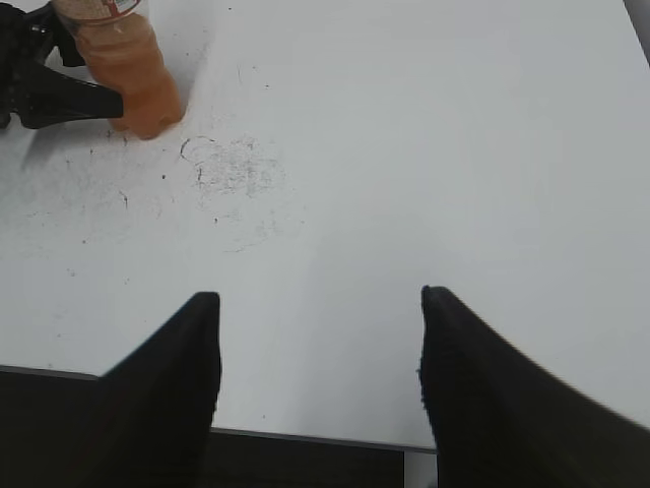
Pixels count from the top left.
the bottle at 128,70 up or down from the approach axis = up
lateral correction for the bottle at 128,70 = left
